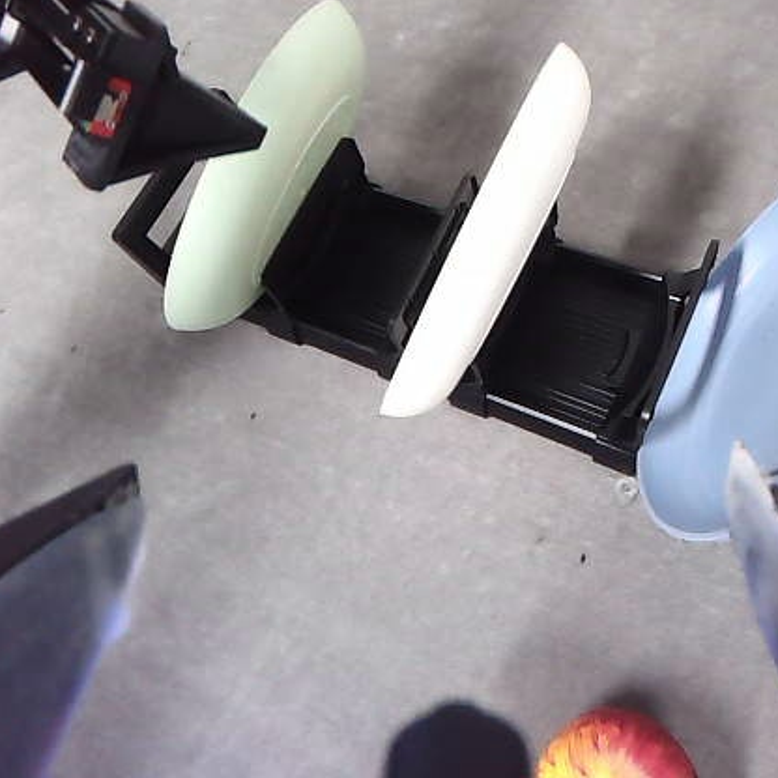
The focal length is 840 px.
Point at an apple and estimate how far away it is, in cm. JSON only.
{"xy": [618, 750], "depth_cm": 34.9}
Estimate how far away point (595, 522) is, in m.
0.452
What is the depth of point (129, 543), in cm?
10.4
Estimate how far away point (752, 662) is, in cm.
9.3
